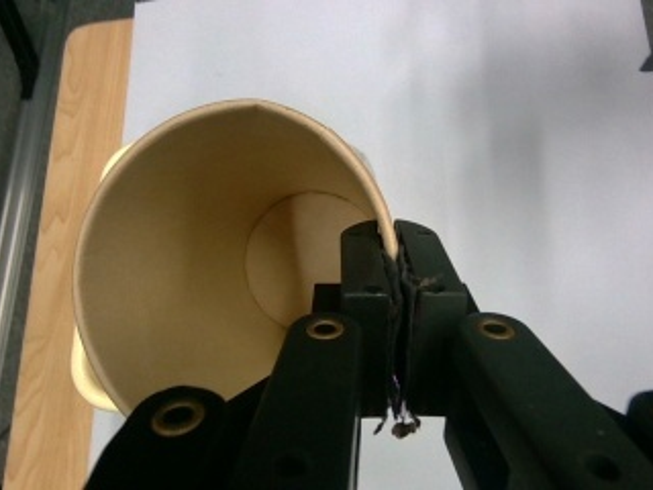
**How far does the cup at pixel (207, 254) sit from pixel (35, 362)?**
0.365 m

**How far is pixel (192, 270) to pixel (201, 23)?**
0.387 m

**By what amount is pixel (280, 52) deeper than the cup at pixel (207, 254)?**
0.264 m

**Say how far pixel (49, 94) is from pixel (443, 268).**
1.494 m

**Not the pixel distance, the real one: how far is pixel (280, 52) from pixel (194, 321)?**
0.352 m

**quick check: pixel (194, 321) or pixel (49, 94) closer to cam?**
pixel (194, 321)

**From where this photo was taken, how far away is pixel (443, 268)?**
0.087 m

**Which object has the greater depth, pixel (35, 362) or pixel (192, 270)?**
pixel (35, 362)

